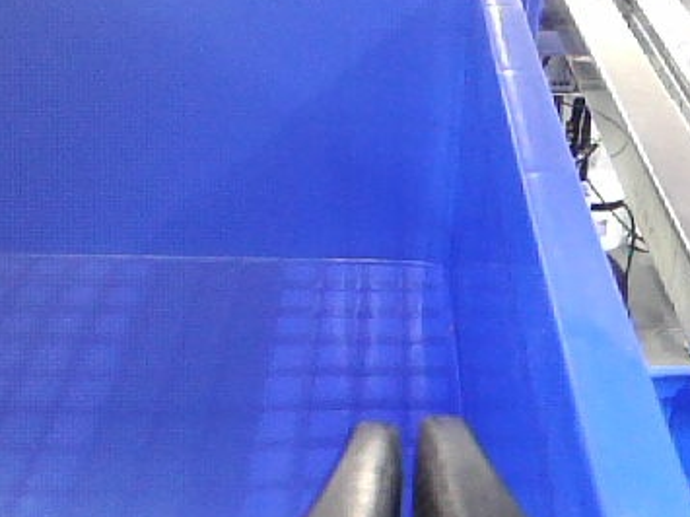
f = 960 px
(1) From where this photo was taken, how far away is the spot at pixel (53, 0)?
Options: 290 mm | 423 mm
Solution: 423 mm
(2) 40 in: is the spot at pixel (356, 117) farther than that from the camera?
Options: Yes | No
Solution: No
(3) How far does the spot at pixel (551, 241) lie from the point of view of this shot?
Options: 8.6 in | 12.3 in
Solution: 8.6 in
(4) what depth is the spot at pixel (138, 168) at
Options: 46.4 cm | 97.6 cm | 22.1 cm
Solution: 46.4 cm
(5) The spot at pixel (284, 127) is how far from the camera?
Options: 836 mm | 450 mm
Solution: 450 mm
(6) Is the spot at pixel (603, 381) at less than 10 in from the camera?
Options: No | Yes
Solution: Yes
